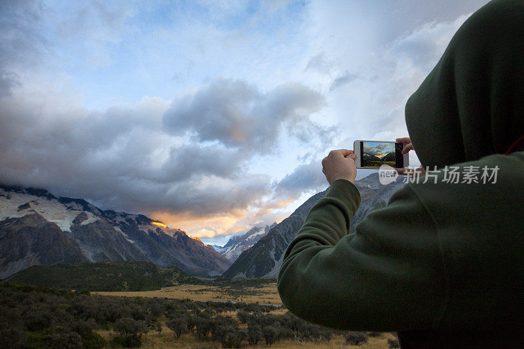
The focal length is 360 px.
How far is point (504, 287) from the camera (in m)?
0.70
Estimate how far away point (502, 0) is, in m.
0.73
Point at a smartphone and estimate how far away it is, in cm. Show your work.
Location: (380, 154)
Edge pixels: (354, 151), (409, 156)
Apparent size = √((409 − 354)² + (156 − 151)²) = 55 px
Real size ≈ 13.5 cm
Distance from the camera = focal length × real size ÷ apparent size = 360 × 13.5 ÷ 55 = 88.4 cm
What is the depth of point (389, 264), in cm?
71.2
